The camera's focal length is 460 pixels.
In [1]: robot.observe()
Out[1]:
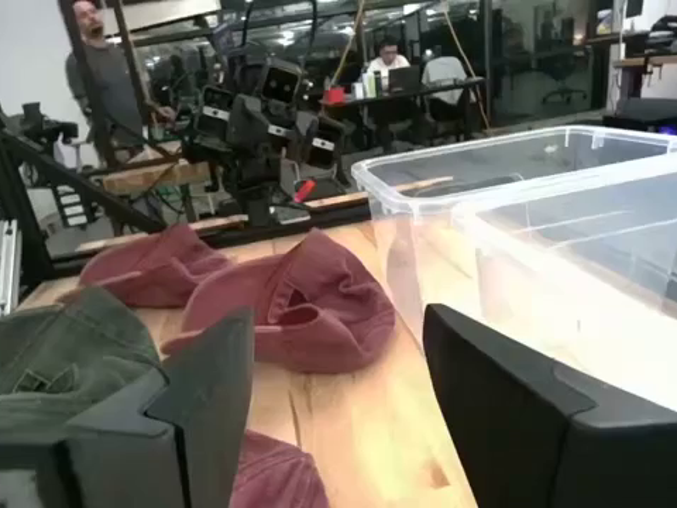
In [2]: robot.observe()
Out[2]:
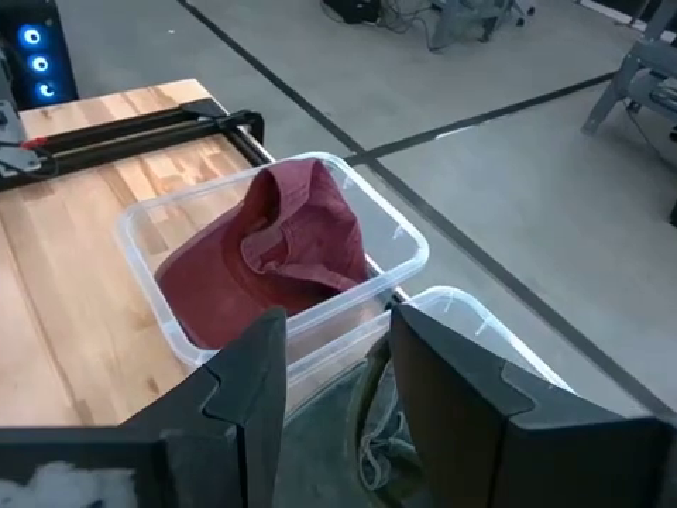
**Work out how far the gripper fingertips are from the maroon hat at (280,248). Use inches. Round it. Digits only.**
13

